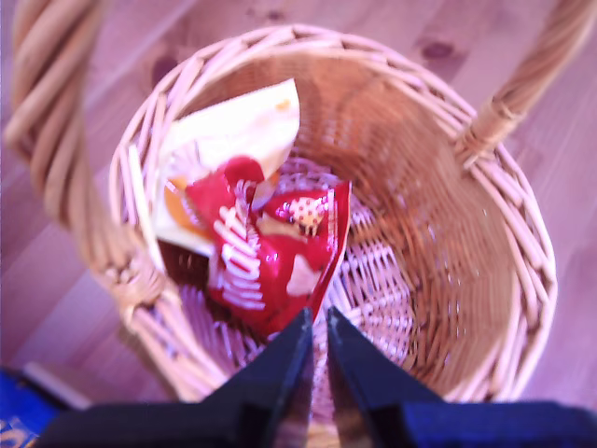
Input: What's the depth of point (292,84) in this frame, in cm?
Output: Somewhere near 22.2 cm.
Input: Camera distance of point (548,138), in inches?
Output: Point (548,138) sits about 13.1 in away.
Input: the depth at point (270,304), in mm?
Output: Depth: 224 mm.
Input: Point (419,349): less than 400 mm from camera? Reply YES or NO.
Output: YES.
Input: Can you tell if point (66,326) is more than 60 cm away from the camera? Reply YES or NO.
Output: NO.
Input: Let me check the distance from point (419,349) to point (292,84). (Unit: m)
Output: It comes to 0.174 m.
